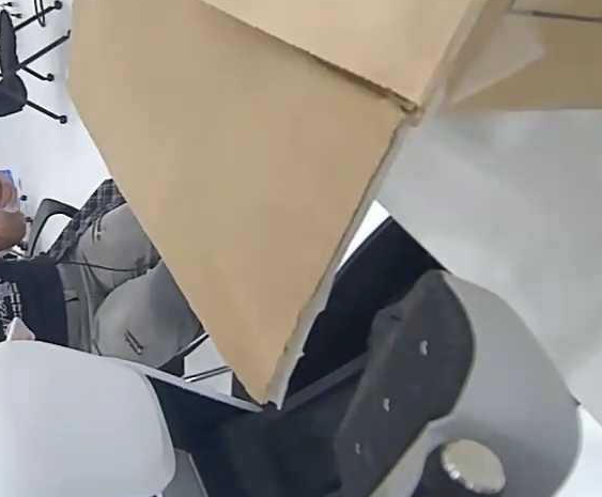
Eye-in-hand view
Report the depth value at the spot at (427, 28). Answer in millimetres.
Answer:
125
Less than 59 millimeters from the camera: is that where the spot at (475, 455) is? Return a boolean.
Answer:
False
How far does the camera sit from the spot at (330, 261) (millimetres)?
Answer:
158
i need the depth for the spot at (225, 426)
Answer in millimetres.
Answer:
608
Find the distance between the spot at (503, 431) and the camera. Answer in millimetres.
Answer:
80
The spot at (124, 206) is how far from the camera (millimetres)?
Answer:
1004
